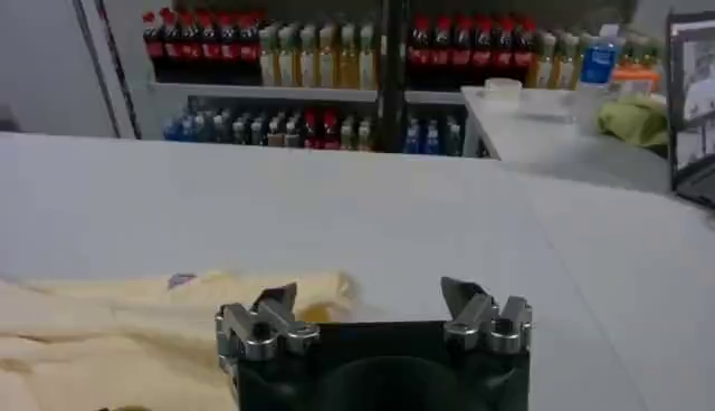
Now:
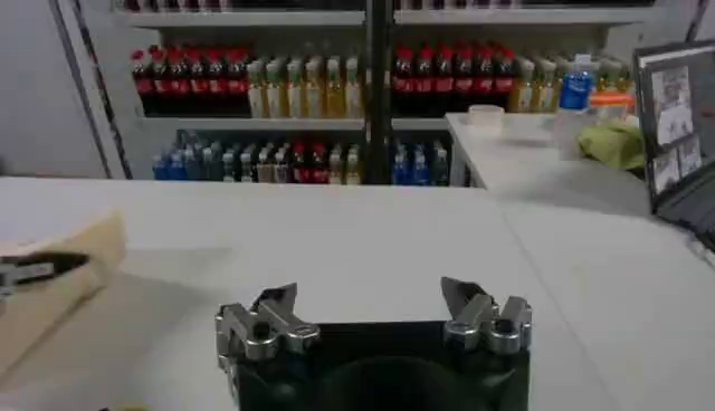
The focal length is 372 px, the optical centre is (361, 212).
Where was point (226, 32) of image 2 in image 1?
out of view
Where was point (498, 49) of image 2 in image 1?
[519, 21]
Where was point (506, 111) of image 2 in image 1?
[524, 85]
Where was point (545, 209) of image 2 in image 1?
[561, 183]
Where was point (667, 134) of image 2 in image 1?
[694, 109]
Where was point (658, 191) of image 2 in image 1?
[679, 168]
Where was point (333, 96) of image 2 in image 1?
[346, 65]
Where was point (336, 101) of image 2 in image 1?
[350, 70]
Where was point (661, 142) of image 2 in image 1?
[688, 117]
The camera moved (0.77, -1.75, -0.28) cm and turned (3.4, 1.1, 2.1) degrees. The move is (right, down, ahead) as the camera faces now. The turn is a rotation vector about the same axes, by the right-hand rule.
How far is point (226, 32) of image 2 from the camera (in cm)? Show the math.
Same point in image 1: out of view, so can't triangulate
Depth ≈ 151.3 cm
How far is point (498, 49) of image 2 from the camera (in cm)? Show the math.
Same point in image 1: (519, 21)
Lens distortion: small
Corrected for the turn = (519, 21) rotated by (-3.4, -1.1, -2.1) degrees = (500, 44)
Parallax in y = 44 − 49 = -5 px, too small to triangulate
Depth ≈ 134.8 cm
